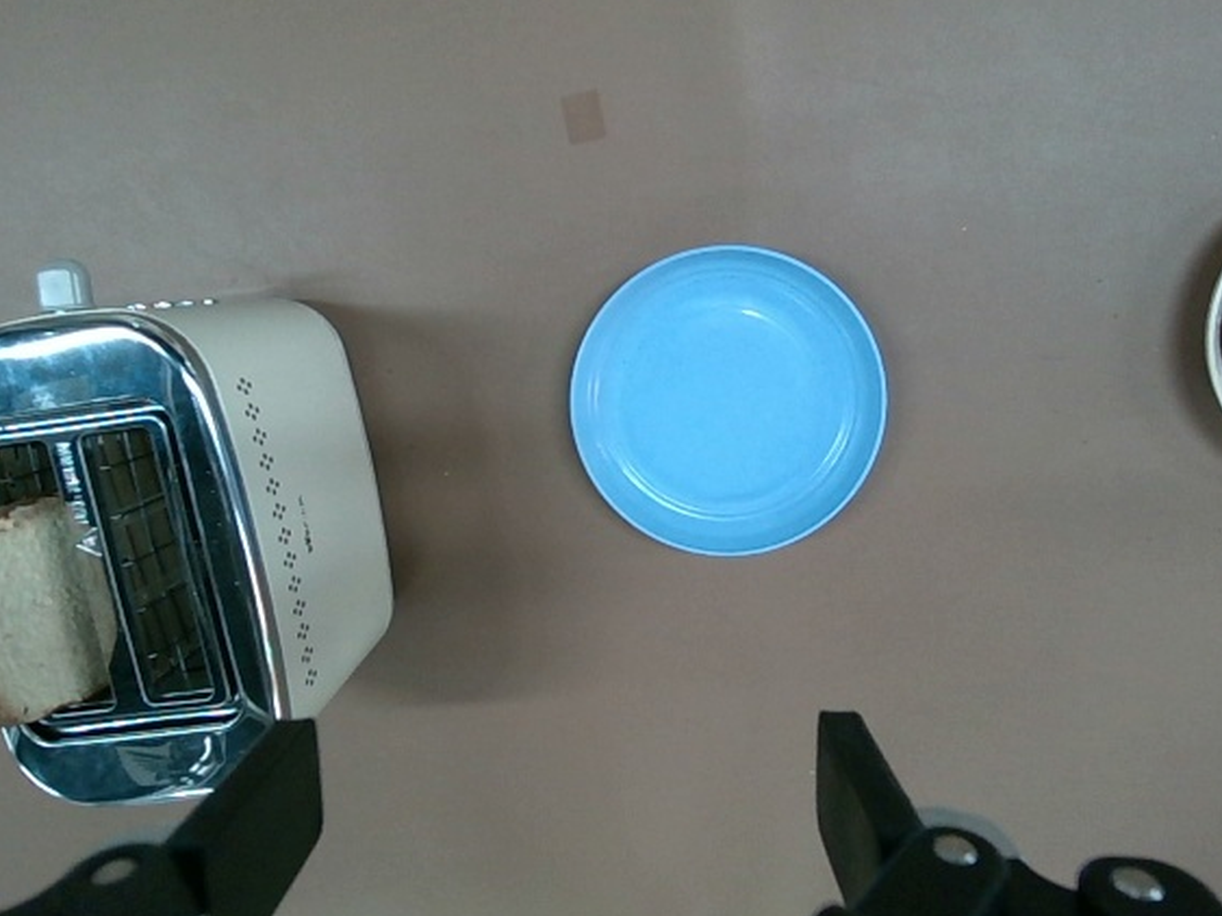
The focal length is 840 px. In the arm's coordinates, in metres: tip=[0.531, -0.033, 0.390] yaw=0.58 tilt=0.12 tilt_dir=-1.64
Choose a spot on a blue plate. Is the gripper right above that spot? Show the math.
Blue plate: at (730, 374)
Spot straight below the gripper: (657, 398)
Offset right in the image ~ 0.048 m
Offset up in the image ~ 0.014 m
Image right, in the arm's axes = (cos(yaw), sin(yaw)) = (cos(0.58), sin(0.58)) = (0.836, 0.548)
Image up, in the arm's axes = (-sin(yaw), cos(yaw)) = (-0.548, 0.836)
Move = offset right * image right + offset up * image up = 0.048 * (0.836, 0.548) + 0.014 * (-0.548, 0.836) = (0.032, 0.038) m
Target = tip + move = (0.531, -0.033) + (0.032, 0.038) = (0.563, 0.005) m
Distance to move = sqrt(0.032**2 + 0.038**2) = 0.050 m
Lined up (within 0.02 m)? 0.050 >= 0.02, so no
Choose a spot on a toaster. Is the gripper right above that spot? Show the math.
Toaster: at (194, 428)
Spot straight below the gripper: (657, 398)
Offset right in the image ~ -0.208 m
Offset up in the image ~ 0.016 m (measured parallel to the ground, though from here the point appears below the landing spot)
Image right, in the arm's axes = (cos(yaw), sin(yaw)) = (cos(0.58), sin(0.58)) = (0.836, 0.548)
Image up, in the arm's axes = (-sin(yaw), cos(yaw)) = (-0.548, 0.836)
Move = offset right * image right + offset up * image up = -0.208 * (0.836, 0.548) + 0.016 * (-0.548, 0.836) = (-0.183, -0.101) m
Target = tip + move = (0.531, -0.033) + (-0.183, -0.101) = (0.348, -0.134) m
Distance to move = sqrt((-0.183)**2 + (-0.101)**2) = 0.209 m
Lined up (within 0.02 m)? 0.209 >= 0.02, so no
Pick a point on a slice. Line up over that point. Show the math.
Slice: at (20, 606)
Spot straight below the gripper: (657, 398)
Offset right in the image ~ -0.291 m
Offset up in the image ~ -0.064 m
Image right, in the arm's axes = (cos(yaw), sin(yaw)) = (cos(0.58), sin(0.58)) = (0.836, 0.548)
Image up, in the arm's axes = (-sin(yaw), cos(yaw)) = (-0.548, 0.836)
Move = offset right * image right + offset up * image up = -0.291 * (0.836, 0.548) + (-0.064) * (-0.548, 0.836) = (-0.208, -0.213) m
Target = tip + move = (0.531, -0.033) + (-0.208, -0.213) = (0.323, -0.246) m
Distance to move = sqrt((-0.208)**2 + (-0.213)**2) = 0.298 m
Lined up before the move (within 0.02 m)? 0.298 >= 0.02, so no
